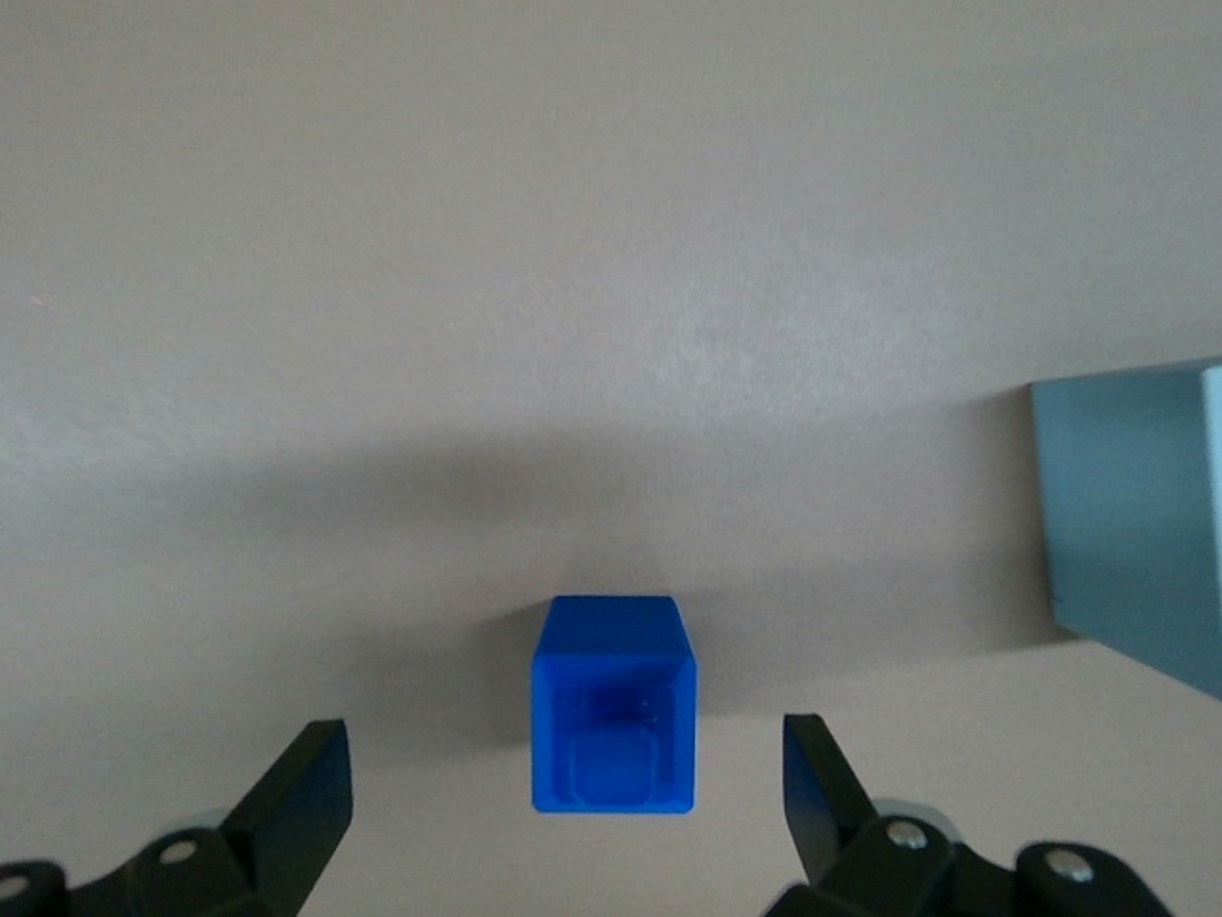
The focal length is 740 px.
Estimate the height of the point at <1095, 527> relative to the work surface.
~3.5 cm
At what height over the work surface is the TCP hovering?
~11.5 cm
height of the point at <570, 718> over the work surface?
~7.0 cm
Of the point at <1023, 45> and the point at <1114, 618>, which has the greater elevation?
The point at <1114, 618>
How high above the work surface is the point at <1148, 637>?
~5.4 cm
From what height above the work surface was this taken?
~26.6 cm
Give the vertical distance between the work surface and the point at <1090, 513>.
~3.3 cm
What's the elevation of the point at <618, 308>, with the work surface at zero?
~0.0 cm
